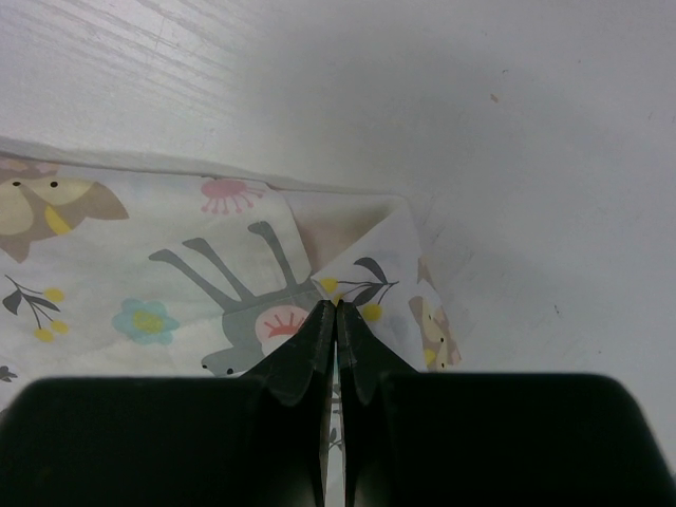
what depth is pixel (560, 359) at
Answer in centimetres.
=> Roughly 23.8 cm
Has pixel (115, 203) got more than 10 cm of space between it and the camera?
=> Yes
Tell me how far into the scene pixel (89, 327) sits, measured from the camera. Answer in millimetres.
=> Roughly 181 mm
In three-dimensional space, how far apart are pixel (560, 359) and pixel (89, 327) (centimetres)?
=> Roughly 24.6 cm
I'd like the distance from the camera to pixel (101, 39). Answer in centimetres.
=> Roughly 14.6 cm
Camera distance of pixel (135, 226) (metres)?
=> Roughly 0.165 m
